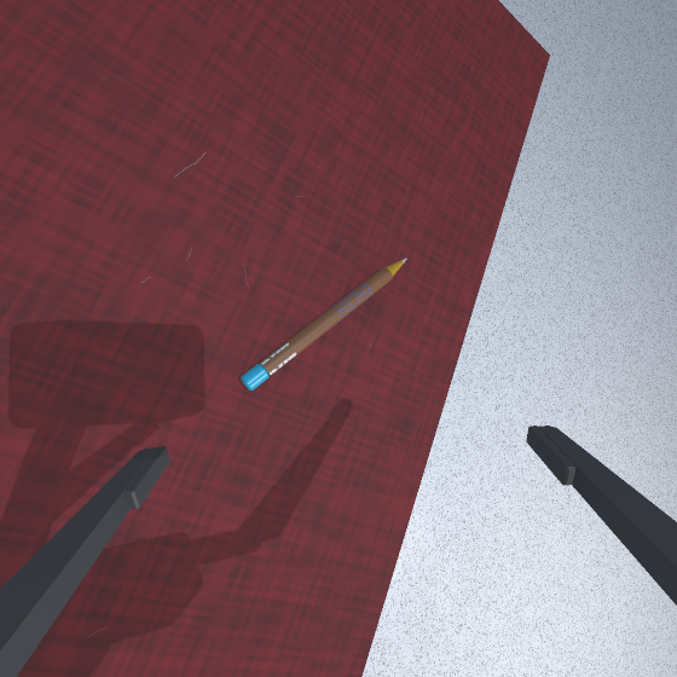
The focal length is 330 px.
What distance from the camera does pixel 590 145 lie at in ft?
4.308

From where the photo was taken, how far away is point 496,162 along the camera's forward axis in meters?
0.248

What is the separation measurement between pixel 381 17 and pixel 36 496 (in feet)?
1.060

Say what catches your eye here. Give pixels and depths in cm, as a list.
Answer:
- pen (318, 327): 17.6 cm

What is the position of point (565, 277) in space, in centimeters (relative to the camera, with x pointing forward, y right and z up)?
(120.2, 82.3, 22.2)

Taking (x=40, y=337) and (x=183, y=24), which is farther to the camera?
(x=183, y=24)

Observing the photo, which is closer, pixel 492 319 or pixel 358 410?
pixel 358 410

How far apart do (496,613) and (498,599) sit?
40 millimetres

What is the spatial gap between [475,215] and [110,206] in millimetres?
221

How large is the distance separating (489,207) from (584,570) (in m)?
1.466

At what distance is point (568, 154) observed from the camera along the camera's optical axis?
125.6cm

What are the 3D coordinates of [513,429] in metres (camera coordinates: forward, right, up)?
(1.055, 0.557, -0.291)

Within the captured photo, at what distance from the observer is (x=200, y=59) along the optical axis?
170 millimetres

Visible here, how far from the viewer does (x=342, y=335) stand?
0.626ft

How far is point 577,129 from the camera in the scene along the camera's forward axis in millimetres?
1286

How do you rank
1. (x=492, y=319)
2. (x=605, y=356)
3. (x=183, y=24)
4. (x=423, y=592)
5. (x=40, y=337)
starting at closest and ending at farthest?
(x=40, y=337) < (x=183, y=24) < (x=423, y=592) < (x=492, y=319) < (x=605, y=356)

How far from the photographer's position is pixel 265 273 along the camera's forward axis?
176 millimetres

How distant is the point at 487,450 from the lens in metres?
1.010
